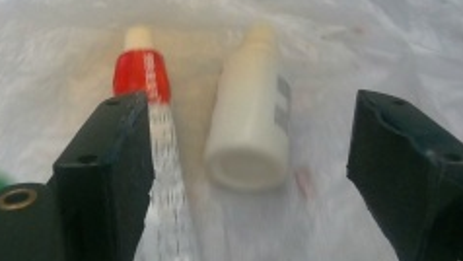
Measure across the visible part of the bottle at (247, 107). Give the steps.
Real size ≈ 2.9 cm
Opposite edges: (214, 107), (288, 107)
Size in pixels = 288 - 214 = 74 px
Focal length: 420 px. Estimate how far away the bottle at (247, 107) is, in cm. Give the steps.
Depth = focal length · real size / size in pixels = 420 · 2.9 / 74 = 16.5 cm
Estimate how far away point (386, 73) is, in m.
0.205
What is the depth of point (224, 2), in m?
0.229
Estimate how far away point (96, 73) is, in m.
0.194
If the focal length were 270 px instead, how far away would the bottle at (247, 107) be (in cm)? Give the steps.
Depth = focal length · real size / size in pixels = 270 · 2.9 / 74 = 10.6 cm
